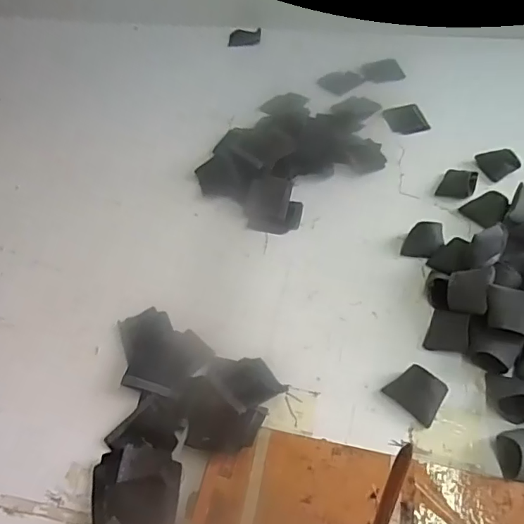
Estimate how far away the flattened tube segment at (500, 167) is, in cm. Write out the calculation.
Endpoints: (482, 171), (513, 152)
Real size ~ 4.3 cm
Apparent size = sqrt((513 - 482)**2 + (171 - 152)**2) = 36 px
Focal length ~ 500 px
Distance from the camera = focal length * real size / apparent size = 500 * 4.3 / 36 = 59.7 cm
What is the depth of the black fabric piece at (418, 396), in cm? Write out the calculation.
Endpoints: (384, 386), (431, 424)
Real size ~ 5.0 cm
Apparent size = sqrt((431 - 384)**2 + (424 - 386)**2) = 60 px
Distance from the camera = focal length * real size / apparent size = 500 * 5.0 / 60 = 41.7 cm
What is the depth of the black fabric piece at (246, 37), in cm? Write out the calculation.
Endpoints: (228, 38), (261, 36)
Real size ~ 5.3 cm
Apparent size = sqrt((261 - 228)**2 + (38 - 36)**2) = 33 px
Distance from the camera = focal length * real size / apparent size = 500 * 5.3 / 33 = 80.3 cm
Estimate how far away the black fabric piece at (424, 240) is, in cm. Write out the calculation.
Endpoints: (402, 244), (444, 244)
Real size ~ 4.2 cm
Apparent size = 444 - 402 = 42 px
Distance from the camera = focal length * real size / apparent size = 500 * 4.2 / 42 = 50.0 cm
